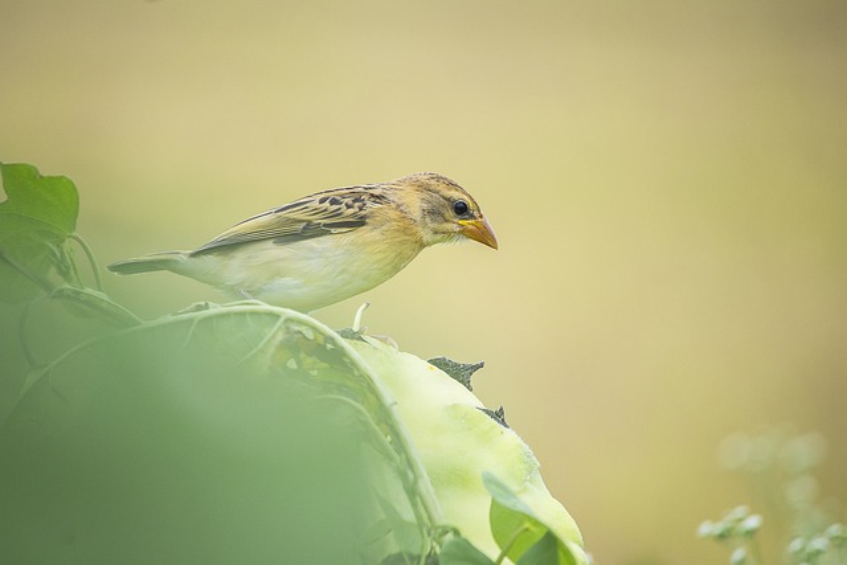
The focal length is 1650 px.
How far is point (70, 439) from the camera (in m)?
0.265
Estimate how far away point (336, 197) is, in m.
0.593
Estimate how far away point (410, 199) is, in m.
0.591
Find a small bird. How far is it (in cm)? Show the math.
Pixel: (328, 241)
Edge pixels: (111, 270), (479, 209)
Span in the image = sqrt((479 - 111)^2 + (270 - 209)^2) = 373 px
Real span ≈ 12.8 cm
Distance from the camera = focal length * real span / span in the image = 1650 * 12.8 / 373 = 56.6 cm
